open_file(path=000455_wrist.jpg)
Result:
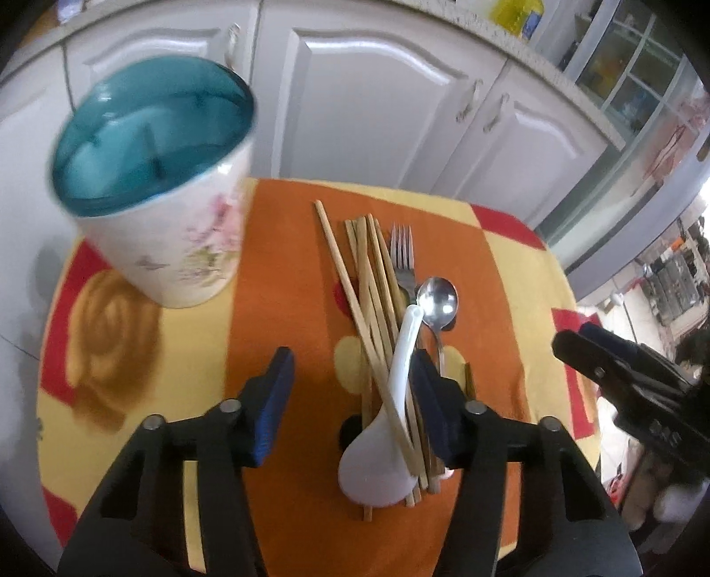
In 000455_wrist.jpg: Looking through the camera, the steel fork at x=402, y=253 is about 9.5in away.
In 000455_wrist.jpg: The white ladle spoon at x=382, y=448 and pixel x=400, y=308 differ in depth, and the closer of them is the white ladle spoon at x=382, y=448.
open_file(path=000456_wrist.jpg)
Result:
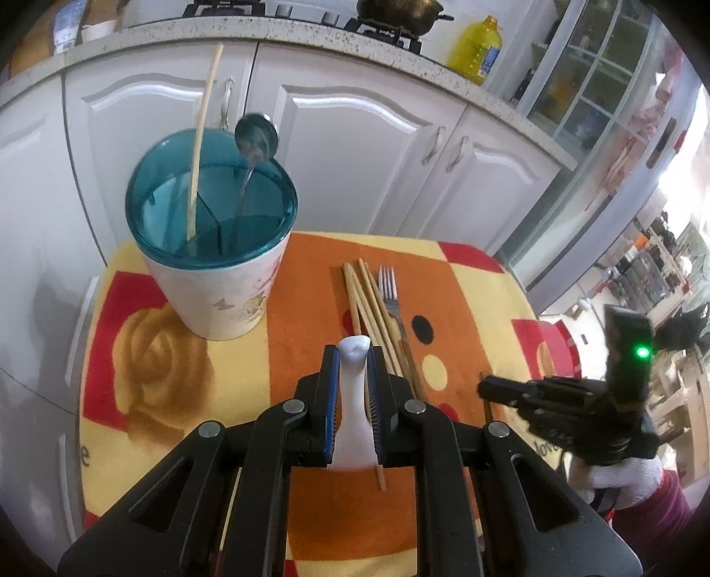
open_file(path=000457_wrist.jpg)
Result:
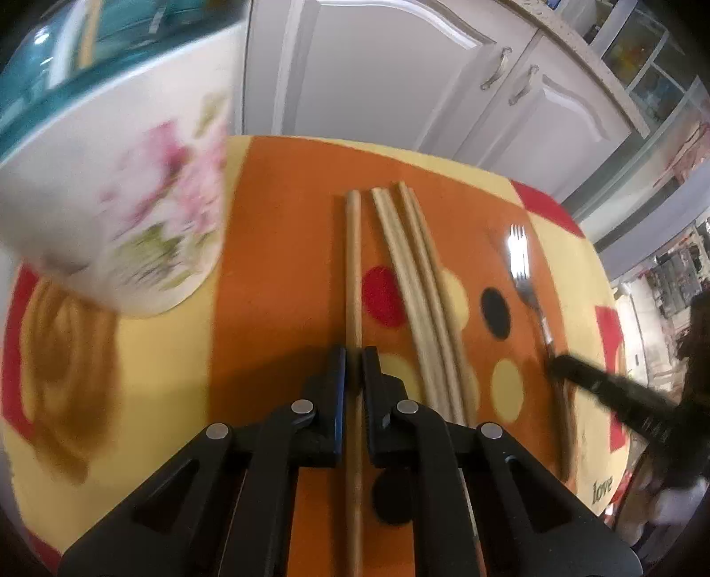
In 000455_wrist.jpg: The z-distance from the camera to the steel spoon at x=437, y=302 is 8.2in.
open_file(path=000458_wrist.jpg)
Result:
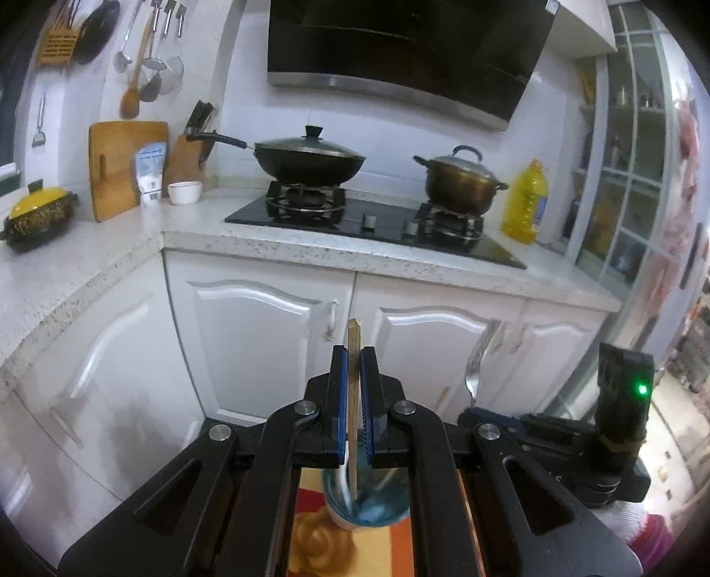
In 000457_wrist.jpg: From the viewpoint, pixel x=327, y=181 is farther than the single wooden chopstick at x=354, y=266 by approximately 1.0in.
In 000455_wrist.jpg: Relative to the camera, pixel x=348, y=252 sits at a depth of 9.1in.
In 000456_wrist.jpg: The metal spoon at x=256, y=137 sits 6.7in from the camera.
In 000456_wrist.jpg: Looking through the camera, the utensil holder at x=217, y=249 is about 7.4in away.
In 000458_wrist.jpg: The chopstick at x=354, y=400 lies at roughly 4.6in from the camera.
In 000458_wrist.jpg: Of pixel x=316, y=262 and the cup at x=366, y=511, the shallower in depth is the cup at x=366, y=511.
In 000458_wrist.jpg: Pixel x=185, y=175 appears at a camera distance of 28.8in.
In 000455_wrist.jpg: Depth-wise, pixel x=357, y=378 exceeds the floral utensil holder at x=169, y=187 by 3.8in.
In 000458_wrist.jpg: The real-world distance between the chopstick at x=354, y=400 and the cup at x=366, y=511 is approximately 9.8in.
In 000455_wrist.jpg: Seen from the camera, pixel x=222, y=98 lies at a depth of 4.7in.
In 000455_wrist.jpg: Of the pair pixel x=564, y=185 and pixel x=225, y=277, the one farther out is pixel x=564, y=185.
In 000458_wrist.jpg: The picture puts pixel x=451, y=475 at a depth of 2.0in.
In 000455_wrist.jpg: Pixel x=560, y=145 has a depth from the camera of 18.4in.
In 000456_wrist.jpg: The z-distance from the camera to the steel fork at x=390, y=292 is 12.6in.
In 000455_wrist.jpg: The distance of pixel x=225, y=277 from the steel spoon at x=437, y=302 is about 6.4in.
